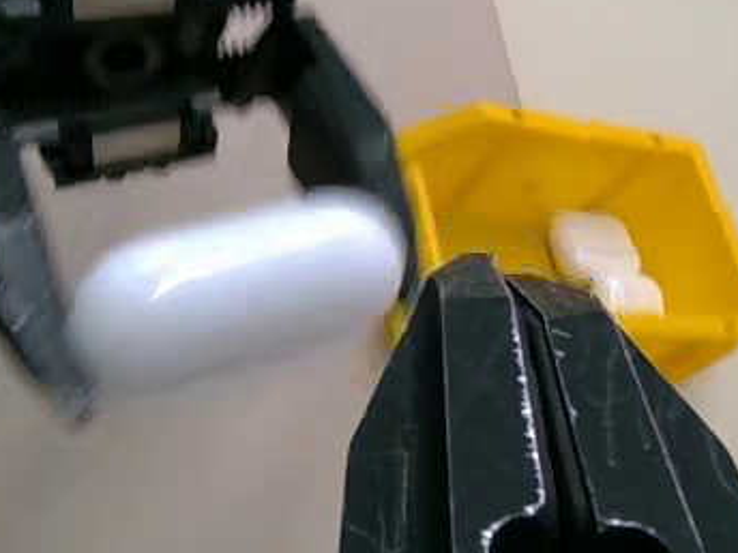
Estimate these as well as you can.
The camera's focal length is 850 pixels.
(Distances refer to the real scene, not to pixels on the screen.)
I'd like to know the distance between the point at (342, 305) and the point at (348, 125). 4.8 centimeters
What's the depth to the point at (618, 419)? 6.4 centimeters
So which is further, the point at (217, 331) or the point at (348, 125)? the point at (348, 125)
